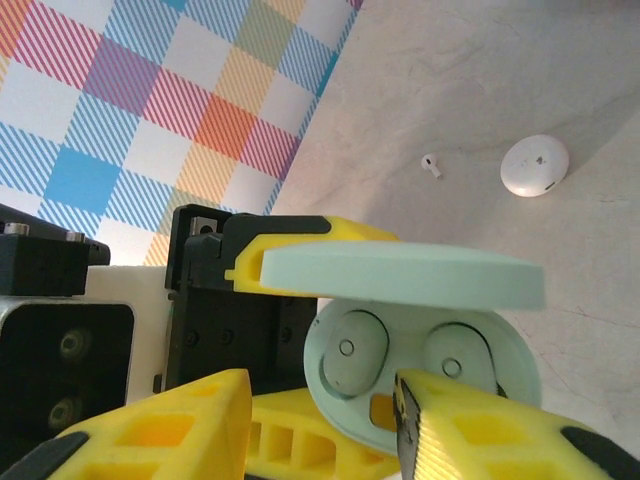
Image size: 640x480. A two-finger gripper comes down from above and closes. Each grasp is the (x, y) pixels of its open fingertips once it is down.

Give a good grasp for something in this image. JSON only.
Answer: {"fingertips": [[504, 203], [575, 134]]}

